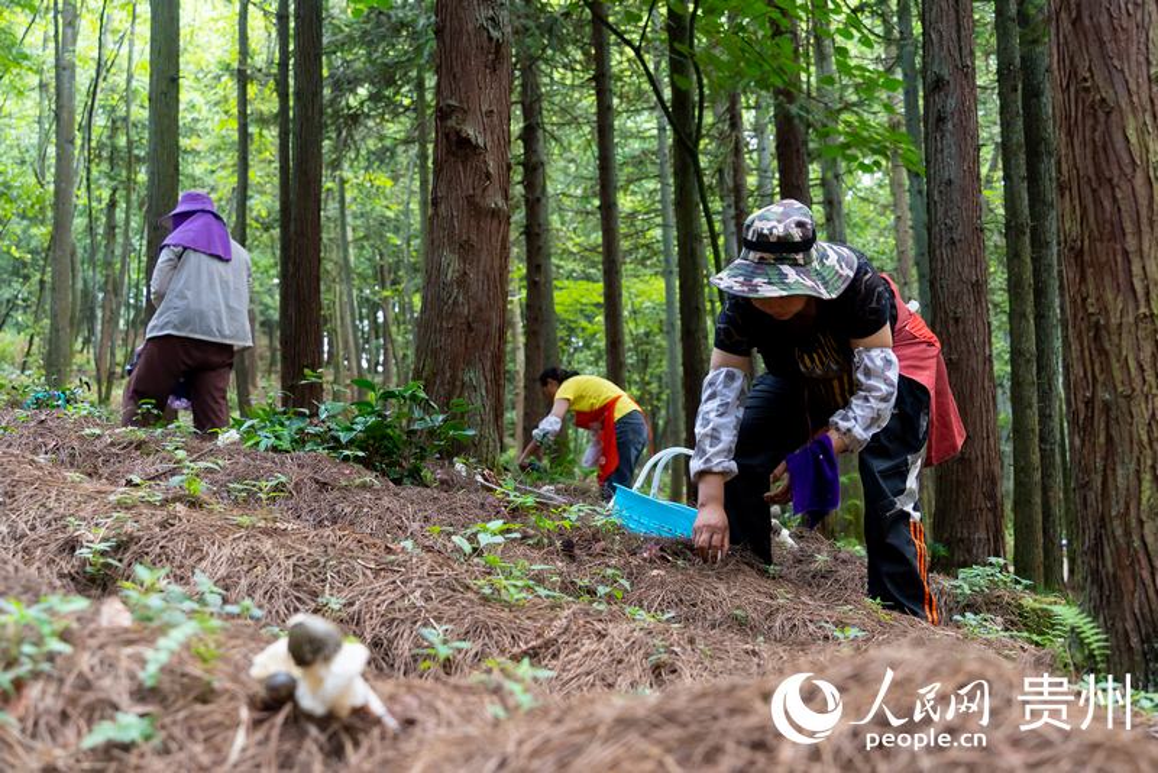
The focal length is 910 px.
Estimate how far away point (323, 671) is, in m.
1.594
